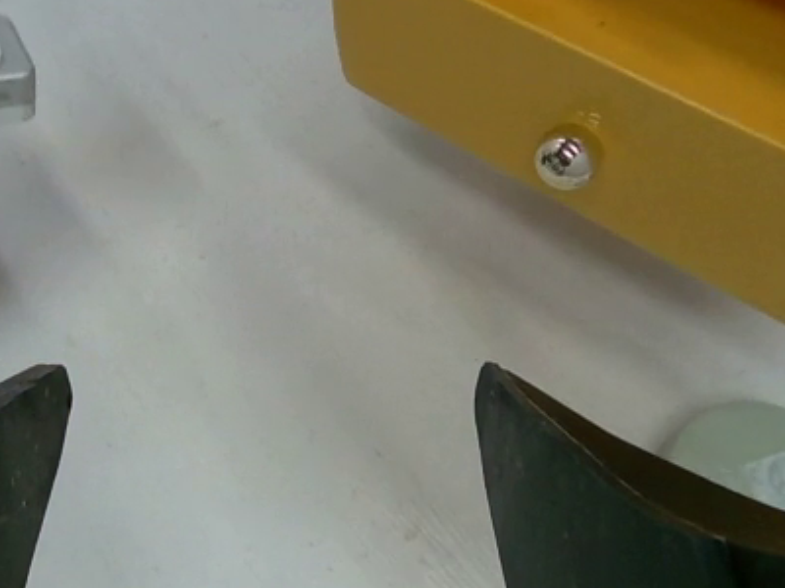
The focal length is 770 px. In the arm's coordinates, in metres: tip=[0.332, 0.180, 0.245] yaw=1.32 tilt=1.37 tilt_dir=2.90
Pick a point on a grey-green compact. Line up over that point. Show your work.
Grey-green compact: at (764, 465)
Going straight down, the gripper lands at: (311, 567)
Offset right in the image ≈ 0.194 m
Offset up in the image ≈ 0.034 m
Image right, in the arm's axes = (cos(yaw), sin(yaw)) = (cos(1.32), sin(1.32)) = (0.248, 0.969)
Image up, in the arm's axes = (-sin(yaw), cos(yaw)) = (-0.969, 0.248)
Move = offset right * image right + offset up * image up = 0.194 * (0.248, 0.969) + 0.034 * (-0.969, 0.248) = (0.015, 0.196) m
Goal = tip + move = (0.332, 0.180) + (0.015, 0.196) = (0.347, 0.376) m
Length of the move = sqrt(0.015^2 + 0.196^2) = 0.197 m
Already lined up (within 0.02 m)? 0.197 >= 0.02, so no
